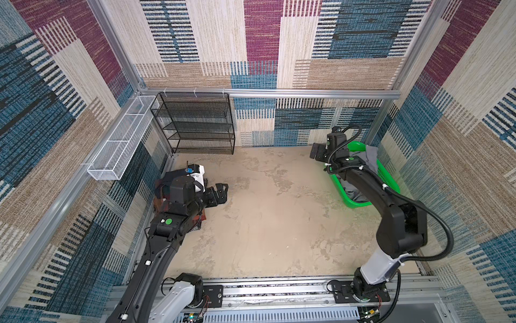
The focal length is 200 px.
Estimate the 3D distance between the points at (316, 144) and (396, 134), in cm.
47.1
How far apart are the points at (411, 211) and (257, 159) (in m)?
0.798
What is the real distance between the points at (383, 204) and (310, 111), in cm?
70.9
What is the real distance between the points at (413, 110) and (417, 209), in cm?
60.9
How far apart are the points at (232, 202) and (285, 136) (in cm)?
50.8
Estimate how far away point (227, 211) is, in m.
0.977
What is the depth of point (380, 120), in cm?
109.8
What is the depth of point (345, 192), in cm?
91.9
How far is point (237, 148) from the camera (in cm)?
124.4
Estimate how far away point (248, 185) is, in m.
1.070
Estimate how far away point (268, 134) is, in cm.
120.9
